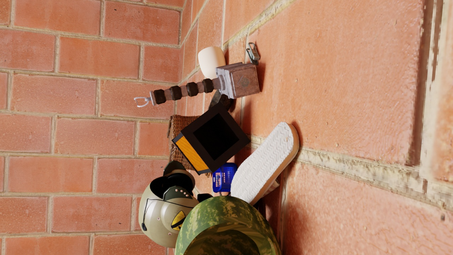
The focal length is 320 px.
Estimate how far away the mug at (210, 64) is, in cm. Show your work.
Endpoints: (211, 46), (211, 79)
Real size: about 12.6 cm
Apparent size = 79 - 46 = 33 px
Distance from the camera = focal length * real size / apparent size = 320 * 12.6 / 33 = 122.2 cm
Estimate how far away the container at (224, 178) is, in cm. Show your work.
Endpoints: (227, 162), (218, 192)
Real size: about 10.1 cm
Apparent size = sqrt((227 - 218)^2 + (192 - 162)^2) = 31 px
Distance from the camera = focal length * real size / apparent size = 320 * 10.1 / 31 = 104.3 cm
